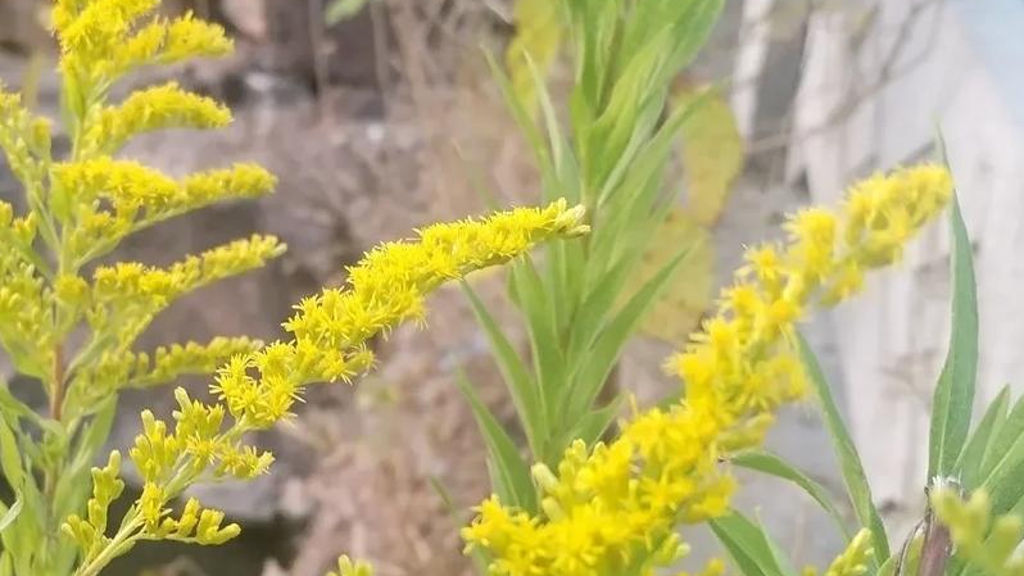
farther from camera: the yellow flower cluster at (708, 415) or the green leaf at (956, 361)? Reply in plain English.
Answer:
The more distant is the green leaf.
